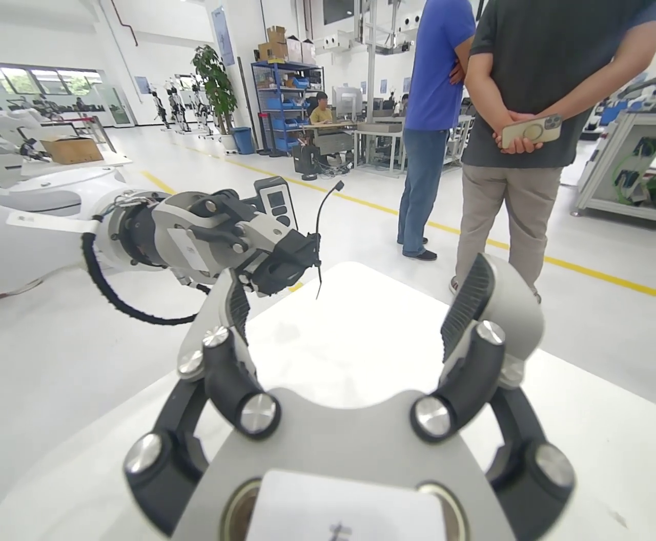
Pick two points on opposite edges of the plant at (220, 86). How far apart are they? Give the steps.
True size ≈ 51.9 cm
Edges: (205, 93), (230, 83)
Size in the image = sqrt((230 - 205)^2 + (93 - 83)^2) = 27 px
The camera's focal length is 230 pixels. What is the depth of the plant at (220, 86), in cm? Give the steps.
Depth = focal length * true size / size in the image = 230 * 51.9 / 27 = 442.1 cm
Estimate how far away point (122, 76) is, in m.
5.012
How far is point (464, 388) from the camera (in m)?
0.060
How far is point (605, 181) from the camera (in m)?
2.206
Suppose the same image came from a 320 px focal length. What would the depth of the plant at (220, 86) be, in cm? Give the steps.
Depth = focal length * true size / size in the image = 320 * 51.9 / 27 = 615.1 cm
